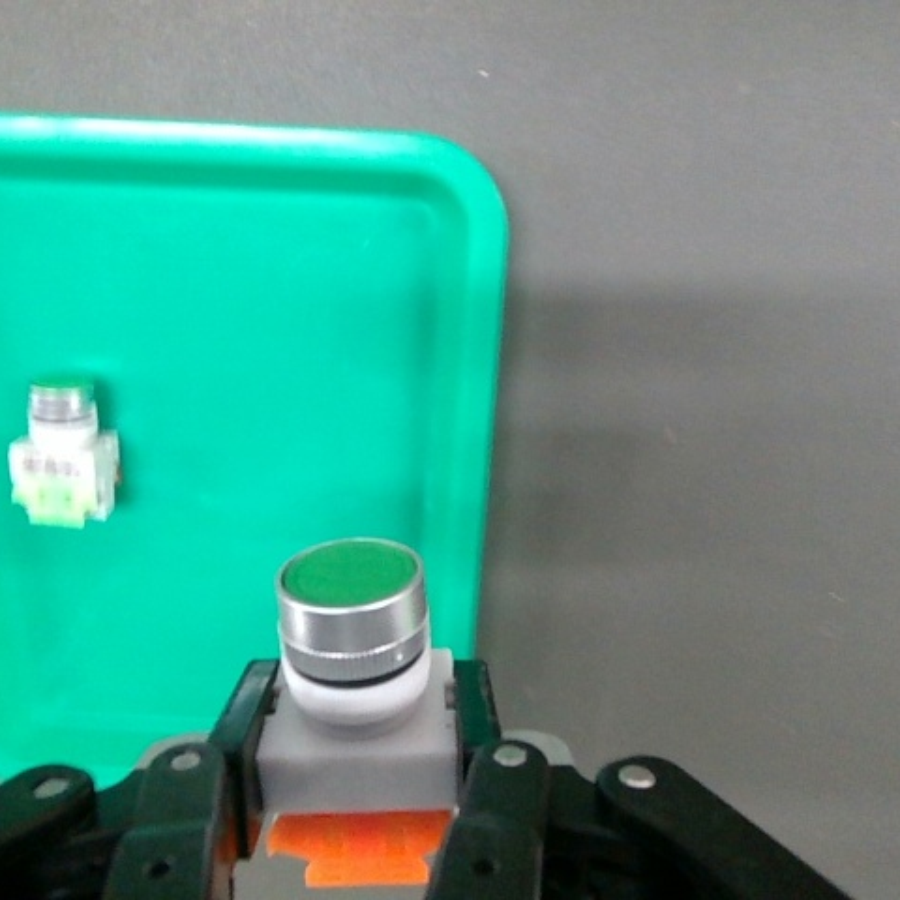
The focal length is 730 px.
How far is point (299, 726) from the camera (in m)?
0.14
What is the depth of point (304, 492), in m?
0.35
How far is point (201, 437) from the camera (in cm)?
33.9
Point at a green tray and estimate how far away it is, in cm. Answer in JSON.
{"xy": [272, 299], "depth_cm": 31.5}
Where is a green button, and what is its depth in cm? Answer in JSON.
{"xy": [344, 572], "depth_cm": 13.3}
